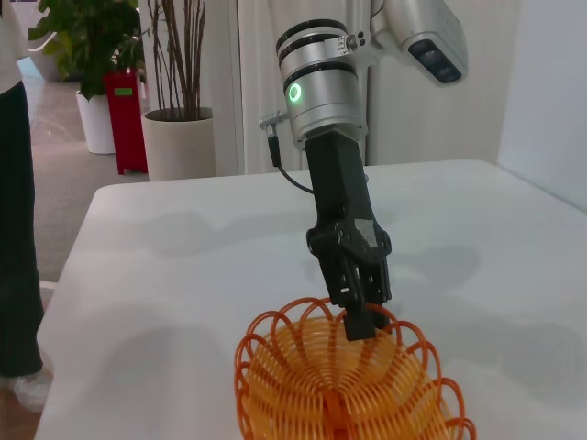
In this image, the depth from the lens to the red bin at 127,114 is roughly 3059 mm.
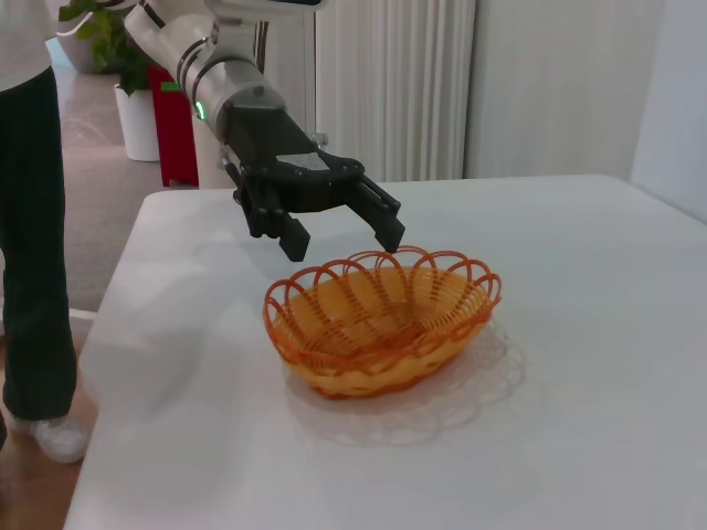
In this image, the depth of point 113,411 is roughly 397 mm.
